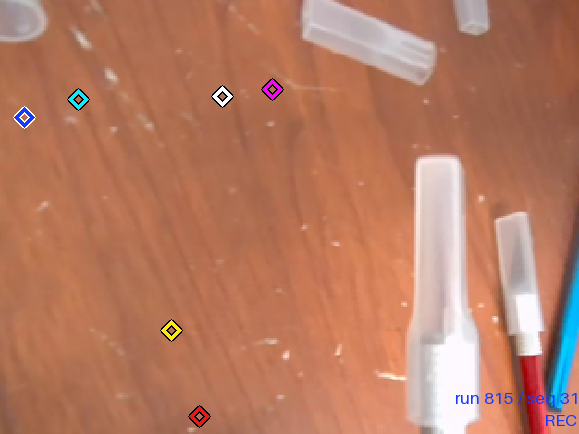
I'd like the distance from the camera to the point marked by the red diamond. 0.123m
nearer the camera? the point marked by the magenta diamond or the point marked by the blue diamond the point marked by the blue diamond
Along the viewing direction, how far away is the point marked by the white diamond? 0.150m
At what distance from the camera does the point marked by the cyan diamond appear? 0.136m
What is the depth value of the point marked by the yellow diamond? 0.127m
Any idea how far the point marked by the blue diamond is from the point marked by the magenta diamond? 0.057m
